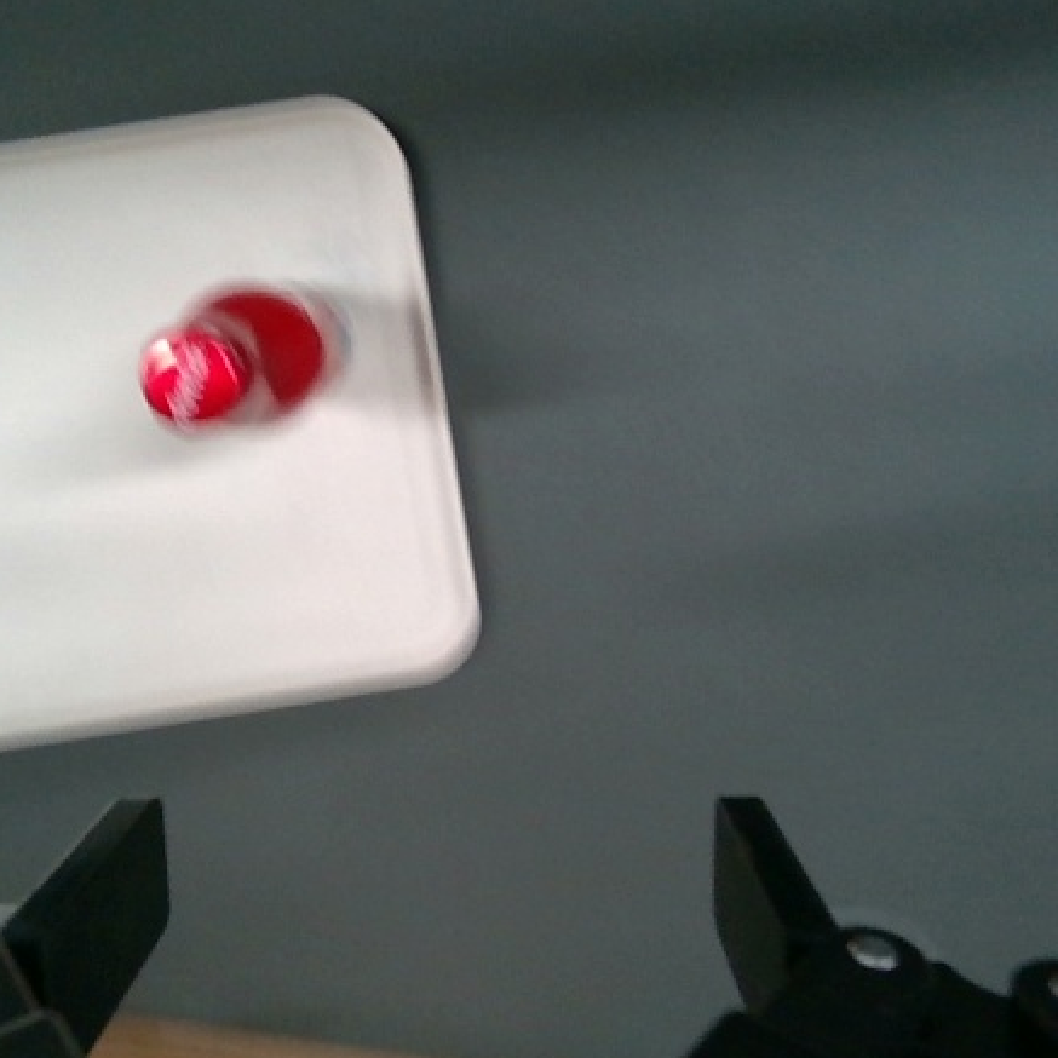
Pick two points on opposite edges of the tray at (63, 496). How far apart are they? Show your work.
True size ≈ 27.3 cm
Edges: (12, 144), (98, 731)
Size in the image = √((98 − 12)² + (731 − 144)²) = 593 px
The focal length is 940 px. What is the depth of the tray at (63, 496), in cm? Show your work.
Distance = focal length × true size / size in the image = 940 × 27.3 / 593 = 43.3 cm
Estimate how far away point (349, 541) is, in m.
0.443
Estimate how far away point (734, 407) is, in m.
0.444
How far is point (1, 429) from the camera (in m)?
0.422
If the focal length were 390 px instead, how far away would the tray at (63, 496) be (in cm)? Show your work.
Distance = focal length × true size / size in the image = 390 × 27.3 / 593 = 18.0 cm
